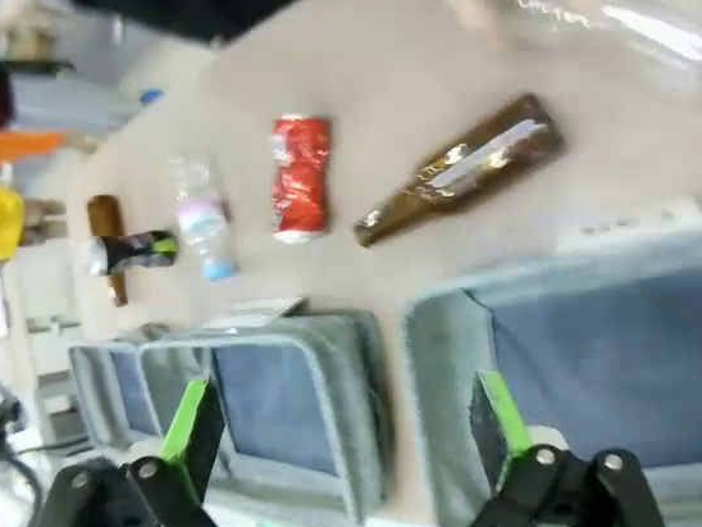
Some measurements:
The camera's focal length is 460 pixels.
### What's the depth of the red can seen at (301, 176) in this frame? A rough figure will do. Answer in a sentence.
The red can seen at (301, 176) has a depth from the camera of 449 mm.

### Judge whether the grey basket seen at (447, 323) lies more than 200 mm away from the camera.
Yes.

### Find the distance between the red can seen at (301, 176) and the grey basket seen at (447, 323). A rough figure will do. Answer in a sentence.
The real-world distance between the red can seen at (301, 176) and the grey basket seen at (447, 323) is approximately 200 mm.

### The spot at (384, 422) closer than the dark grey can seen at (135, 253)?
Yes.

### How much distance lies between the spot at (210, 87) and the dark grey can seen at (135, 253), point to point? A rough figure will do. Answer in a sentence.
Measured point to point, the spot at (210, 87) and the dark grey can seen at (135, 253) are 248 mm apart.

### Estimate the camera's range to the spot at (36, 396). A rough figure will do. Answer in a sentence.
The camera sees the spot at (36, 396) at a depth of 1723 mm.

